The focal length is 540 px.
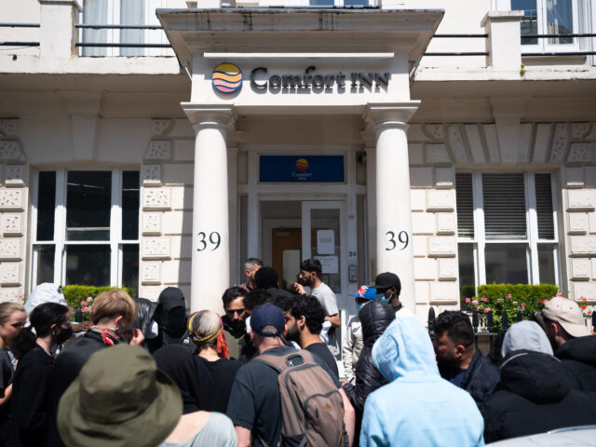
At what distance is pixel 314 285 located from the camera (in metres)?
6.58

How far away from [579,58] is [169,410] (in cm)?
1152

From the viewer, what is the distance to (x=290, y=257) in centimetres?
1137

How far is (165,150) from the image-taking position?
33.1ft

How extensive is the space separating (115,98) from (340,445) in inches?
341

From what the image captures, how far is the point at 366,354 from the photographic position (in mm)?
3824

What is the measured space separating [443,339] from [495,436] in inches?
38.9

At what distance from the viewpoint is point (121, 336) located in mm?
3619

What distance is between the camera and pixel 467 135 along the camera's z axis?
404 inches

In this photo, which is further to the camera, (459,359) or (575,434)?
(459,359)

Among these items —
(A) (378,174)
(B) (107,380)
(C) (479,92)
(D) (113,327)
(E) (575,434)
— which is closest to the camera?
(B) (107,380)

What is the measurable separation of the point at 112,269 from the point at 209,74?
14.0ft

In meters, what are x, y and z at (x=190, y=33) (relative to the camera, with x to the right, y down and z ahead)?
(-1.66, -2.92, 8.27)

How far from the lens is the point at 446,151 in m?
10.2

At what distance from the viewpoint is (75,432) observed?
5.37ft

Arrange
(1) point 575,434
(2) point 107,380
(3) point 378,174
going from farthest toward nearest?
(3) point 378,174, (1) point 575,434, (2) point 107,380

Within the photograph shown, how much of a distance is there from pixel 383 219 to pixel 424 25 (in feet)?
9.96

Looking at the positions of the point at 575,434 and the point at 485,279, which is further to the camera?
the point at 485,279

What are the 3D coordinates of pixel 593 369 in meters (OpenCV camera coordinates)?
(1.99, 0.98, 3.62)

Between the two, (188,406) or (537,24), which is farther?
(537,24)

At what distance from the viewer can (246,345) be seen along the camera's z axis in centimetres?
494

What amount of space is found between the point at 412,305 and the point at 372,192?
9.08 ft

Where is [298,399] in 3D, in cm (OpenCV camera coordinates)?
(0, 99, 301)
